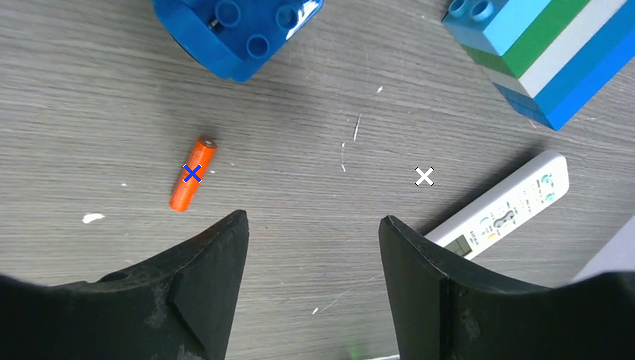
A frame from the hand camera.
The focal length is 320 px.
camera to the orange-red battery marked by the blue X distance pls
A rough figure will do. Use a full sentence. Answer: The distance between the lens and the orange-red battery marked by the blue X is 17cm.
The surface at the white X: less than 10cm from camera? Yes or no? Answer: no
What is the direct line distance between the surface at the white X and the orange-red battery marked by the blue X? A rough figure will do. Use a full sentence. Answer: Taking depth into account, the surface at the white X and the orange-red battery marked by the blue X are 15cm apart.
